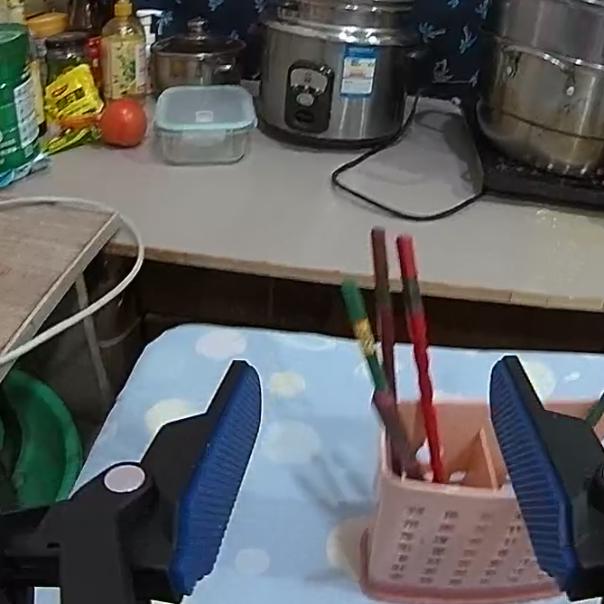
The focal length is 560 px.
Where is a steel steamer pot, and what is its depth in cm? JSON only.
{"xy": [580, 63], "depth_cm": 67.3}
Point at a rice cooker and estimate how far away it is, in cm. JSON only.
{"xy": [336, 63], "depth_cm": 77.9}
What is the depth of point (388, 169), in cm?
82.7
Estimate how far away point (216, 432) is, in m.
0.091
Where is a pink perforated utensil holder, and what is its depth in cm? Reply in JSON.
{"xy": [453, 542], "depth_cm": 27.0}
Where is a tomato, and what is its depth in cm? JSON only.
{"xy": [124, 122], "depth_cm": 77.4}
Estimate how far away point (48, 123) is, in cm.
79.5
